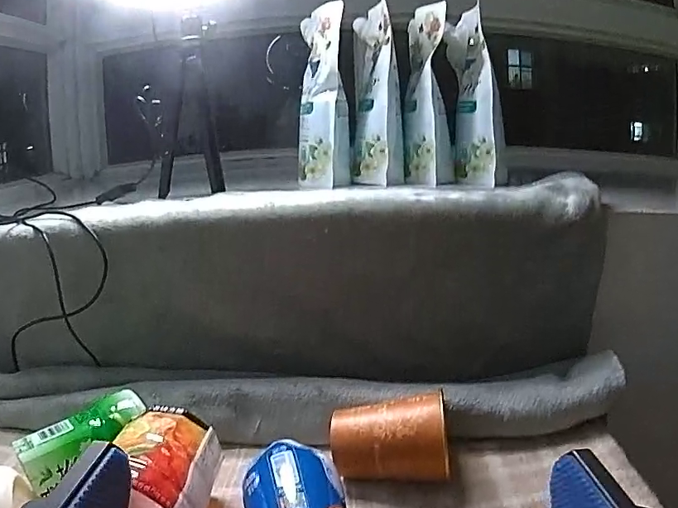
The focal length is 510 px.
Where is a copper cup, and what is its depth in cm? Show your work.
Location: (386, 441)
Edge pixels: (330, 446), (445, 435)
Size in the image = √((445 - 330)² + (446 - 435)²) = 116 px
Actual size ≈ 8.2 cm
Distance from the camera = focal length · actual size / size in the image = 510 · 8.2 / 116 = 36.1 cm
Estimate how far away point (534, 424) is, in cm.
39.6
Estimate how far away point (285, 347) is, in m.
0.456
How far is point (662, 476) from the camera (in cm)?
51.8
